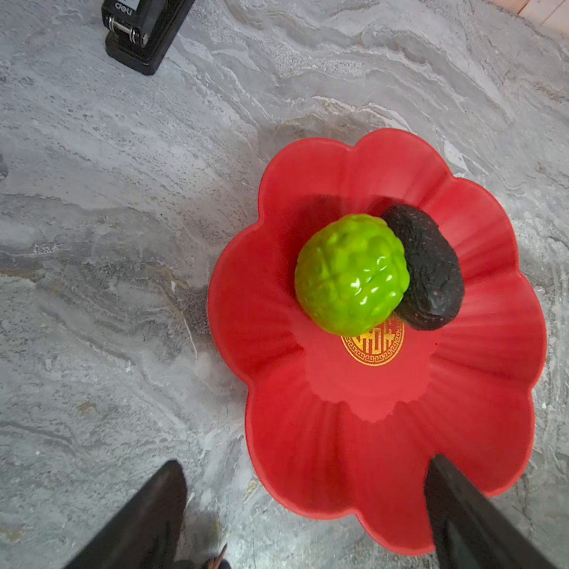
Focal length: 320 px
Which arrow key, right or left, moves a cursor on this image from the stapler toward the dark avocado?
A) right
B) left
Answer: A)
Someone meant to say 'the right one' of the dark avocado and the stapler, as the camera sees them, but said 'the left one' by mistake. Which did they intend, the stapler or the dark avocado?
A) the dark avocado
B) the stapler
Answer: A)
Taking the top-left corner as the origin, which would have the maximum y pixel coordinate, the stapler or the dark avocado?
A) the stapler
B) the dark avocado
Answer: B)
